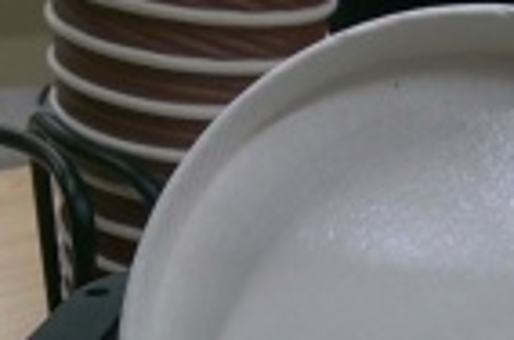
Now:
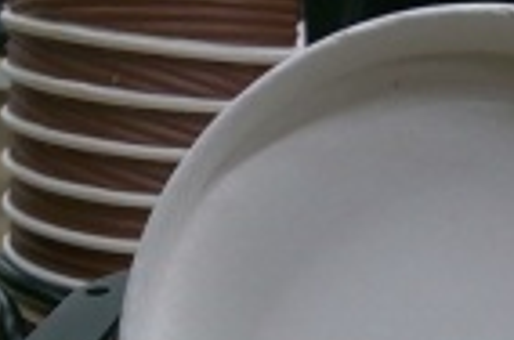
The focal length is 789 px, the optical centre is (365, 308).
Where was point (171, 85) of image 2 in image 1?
out of view
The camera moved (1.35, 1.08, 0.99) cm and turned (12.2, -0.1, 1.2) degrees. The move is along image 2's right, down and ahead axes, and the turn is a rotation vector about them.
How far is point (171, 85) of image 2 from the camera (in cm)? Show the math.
Same point in image 1: out of view, so can't triangulate
Depth ~ 21.0 cm
